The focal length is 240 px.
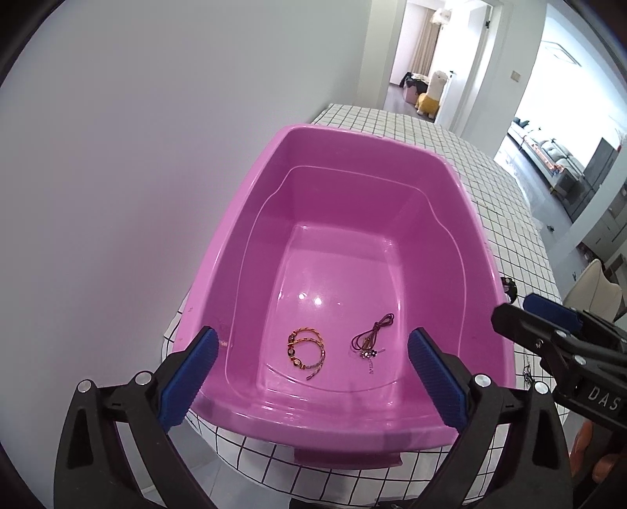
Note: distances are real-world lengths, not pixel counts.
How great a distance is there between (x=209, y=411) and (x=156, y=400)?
0.072m

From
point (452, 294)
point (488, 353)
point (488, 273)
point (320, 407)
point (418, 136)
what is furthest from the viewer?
point (418, 136)

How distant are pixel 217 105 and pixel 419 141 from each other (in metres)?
0.734

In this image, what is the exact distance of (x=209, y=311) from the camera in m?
0.150

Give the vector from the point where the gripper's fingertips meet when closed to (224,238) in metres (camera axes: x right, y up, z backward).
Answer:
(-0.067, 0.053, -0.043)

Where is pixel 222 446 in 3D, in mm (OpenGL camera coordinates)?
(-116, -234, -223)

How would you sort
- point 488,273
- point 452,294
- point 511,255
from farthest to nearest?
1. point 511,255
2. point 452,294
3. point 488,273

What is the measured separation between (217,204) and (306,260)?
177mm

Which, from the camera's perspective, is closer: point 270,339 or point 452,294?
point 452,294

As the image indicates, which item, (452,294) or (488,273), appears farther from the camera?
(452,294)

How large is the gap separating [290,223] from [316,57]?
586 mm

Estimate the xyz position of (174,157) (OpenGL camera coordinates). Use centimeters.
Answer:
(-17.0, 12.9, -24.0)

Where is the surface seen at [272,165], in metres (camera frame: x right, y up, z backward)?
(-0.046, 0.111, -0.256)

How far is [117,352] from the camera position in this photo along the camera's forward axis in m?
0.205

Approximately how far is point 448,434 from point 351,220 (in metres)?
0.361

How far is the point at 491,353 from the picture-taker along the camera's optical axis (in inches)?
5.95

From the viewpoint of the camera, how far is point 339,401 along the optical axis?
0.896 ft

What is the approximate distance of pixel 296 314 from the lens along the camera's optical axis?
33.6cm

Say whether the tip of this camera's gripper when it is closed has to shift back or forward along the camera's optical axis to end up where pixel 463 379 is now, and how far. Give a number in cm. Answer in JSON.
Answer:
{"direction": "back", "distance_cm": 6.3}

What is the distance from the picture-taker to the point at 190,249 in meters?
0.335

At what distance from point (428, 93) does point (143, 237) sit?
4.096 m

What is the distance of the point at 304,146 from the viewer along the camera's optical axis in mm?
316

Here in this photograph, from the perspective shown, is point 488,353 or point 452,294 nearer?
point 488,353

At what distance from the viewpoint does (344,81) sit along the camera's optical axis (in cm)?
102.5

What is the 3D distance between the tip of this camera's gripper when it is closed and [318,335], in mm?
201

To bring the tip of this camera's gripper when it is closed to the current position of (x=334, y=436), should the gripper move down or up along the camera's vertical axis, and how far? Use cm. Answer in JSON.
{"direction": "down", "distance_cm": 6.3}

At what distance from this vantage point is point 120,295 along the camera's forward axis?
0.208 m
